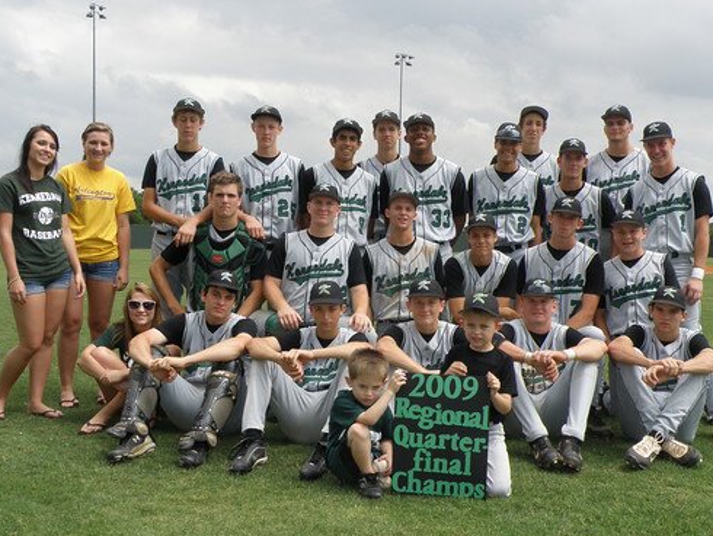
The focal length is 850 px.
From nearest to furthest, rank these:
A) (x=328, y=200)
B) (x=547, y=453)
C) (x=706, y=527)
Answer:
1. (x=706, y=527)
2. (x=547, y=453)
3. (x=328, y=200)

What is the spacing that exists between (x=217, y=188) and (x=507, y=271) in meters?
1.97

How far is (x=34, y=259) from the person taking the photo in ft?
18.3

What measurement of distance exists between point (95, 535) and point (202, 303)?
252cm

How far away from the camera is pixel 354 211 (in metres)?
6.16

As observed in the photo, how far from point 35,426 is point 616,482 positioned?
3.55 m

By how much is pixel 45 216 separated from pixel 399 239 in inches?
90.7

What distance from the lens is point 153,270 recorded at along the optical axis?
5976mm

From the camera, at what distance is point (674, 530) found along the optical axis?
12.2 feet

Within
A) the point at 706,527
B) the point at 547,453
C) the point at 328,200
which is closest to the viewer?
the point at 706,527

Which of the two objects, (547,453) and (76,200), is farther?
(76,200)

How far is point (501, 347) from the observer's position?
16.1 feet

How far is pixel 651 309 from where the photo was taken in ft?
17.4

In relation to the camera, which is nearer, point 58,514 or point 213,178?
point 58,514

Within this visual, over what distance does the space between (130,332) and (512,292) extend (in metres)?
2.53

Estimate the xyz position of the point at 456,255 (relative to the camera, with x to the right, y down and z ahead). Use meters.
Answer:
(0.68, -0.08, 5.85)

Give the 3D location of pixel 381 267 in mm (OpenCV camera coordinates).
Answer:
(169, -5, 5658)

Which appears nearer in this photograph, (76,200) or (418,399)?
(418,399)

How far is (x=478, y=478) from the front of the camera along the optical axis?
13.7 ft

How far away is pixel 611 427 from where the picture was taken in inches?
228

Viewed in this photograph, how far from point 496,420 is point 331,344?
1.14m

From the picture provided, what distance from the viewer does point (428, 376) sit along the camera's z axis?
4323 mm

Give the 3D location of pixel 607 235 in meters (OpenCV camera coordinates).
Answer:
(1.88, -0.25, 6.36)
